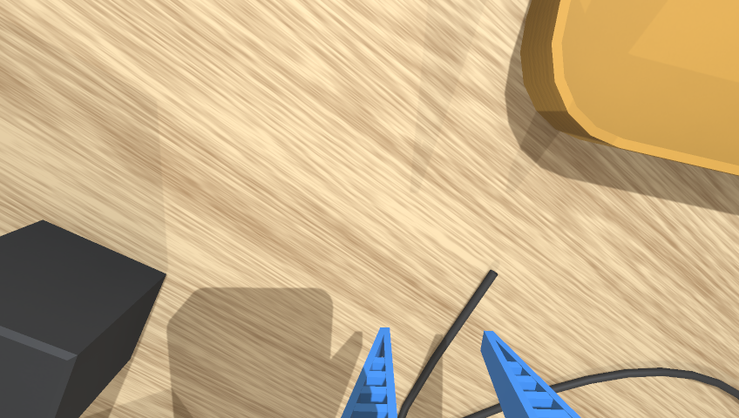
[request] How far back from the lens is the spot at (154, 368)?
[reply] 6.0 in
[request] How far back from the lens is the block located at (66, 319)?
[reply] 4.0 in
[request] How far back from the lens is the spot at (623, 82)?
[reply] 4.6 in
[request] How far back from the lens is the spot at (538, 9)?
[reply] 4.1 in
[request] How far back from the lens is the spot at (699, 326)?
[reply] 6.0 in
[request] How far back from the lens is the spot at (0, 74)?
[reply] 4.5 in
